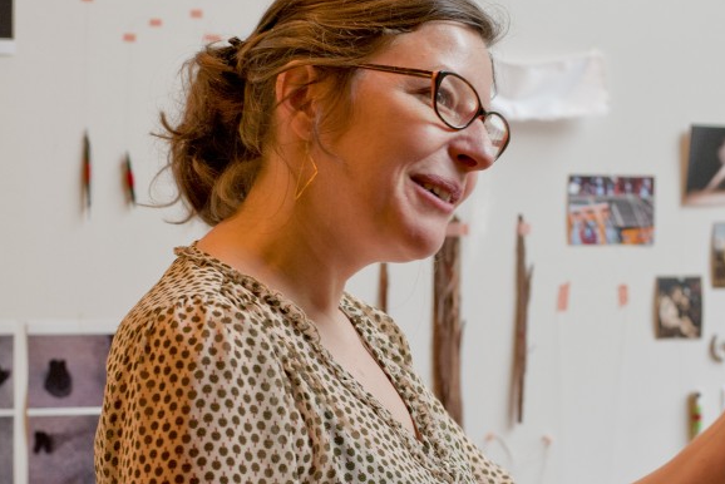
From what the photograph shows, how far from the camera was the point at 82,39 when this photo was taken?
203 centimetres

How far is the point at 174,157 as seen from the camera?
1.21 meters

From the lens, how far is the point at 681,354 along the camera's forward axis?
7.42 feet

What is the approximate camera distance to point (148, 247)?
205 centimetres

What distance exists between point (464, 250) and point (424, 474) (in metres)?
1.15

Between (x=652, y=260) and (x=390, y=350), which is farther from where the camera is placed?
(x=652, y=260)

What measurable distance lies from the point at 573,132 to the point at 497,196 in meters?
0.19

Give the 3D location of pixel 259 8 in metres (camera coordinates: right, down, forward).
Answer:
(-0.17, -0.39, 2.09)

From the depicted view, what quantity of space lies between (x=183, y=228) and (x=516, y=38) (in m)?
0.68

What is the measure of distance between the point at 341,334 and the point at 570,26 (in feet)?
4.05

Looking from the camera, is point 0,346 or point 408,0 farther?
point 0,346

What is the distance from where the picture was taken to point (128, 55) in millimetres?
2044

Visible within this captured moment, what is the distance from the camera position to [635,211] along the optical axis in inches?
88.4

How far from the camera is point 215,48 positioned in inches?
47.2

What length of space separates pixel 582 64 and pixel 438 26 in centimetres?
117

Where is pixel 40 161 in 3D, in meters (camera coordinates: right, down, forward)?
(-0.52, -0.13, 2.02)

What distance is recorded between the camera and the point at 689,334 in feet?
7.43

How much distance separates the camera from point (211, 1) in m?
2.08

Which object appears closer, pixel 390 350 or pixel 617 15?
pixel 390 350

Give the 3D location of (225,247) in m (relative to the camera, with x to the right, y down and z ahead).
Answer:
(-0.12, 0.01, 1.06)

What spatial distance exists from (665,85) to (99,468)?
1.58 m
